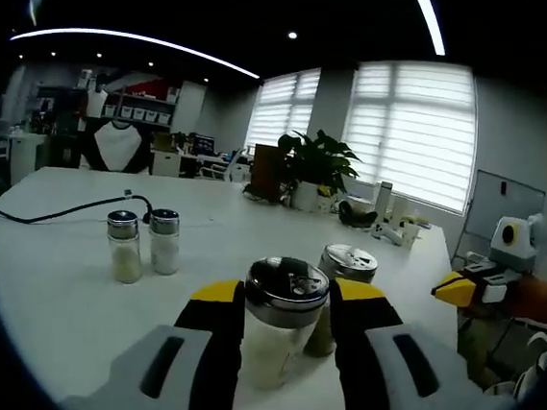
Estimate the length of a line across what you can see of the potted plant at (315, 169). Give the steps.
Actual size ≈ 28.5 cm
Endpoints: (284, 174), (350, 164)
Size in the image = √((350 - 284)² + (174 - 164)²) = 67 px
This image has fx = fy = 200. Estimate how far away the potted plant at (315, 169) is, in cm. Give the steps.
Depth = focal length × actual size / size in the image = 200 × 28.5 / 67 = 85.1 cm
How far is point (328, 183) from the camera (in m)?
0.874
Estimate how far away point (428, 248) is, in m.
0.678
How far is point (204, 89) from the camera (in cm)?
446.3
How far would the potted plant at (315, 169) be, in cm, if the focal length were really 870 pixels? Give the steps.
Depth = focal length × actual size / size in the image = 870 × 28.5 / 67 = 370.1 cm
